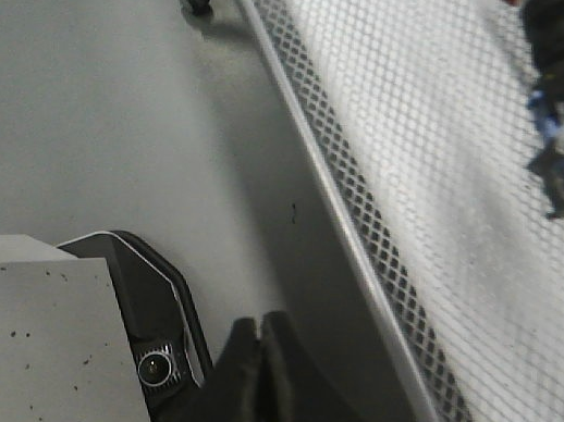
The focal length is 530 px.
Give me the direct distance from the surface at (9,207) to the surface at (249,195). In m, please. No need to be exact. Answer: 0.49 m
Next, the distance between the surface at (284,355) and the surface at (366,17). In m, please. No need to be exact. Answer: 0.24 m
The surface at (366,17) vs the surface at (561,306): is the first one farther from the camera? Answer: yep
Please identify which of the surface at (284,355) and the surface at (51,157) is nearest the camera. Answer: the surface at (284,355)
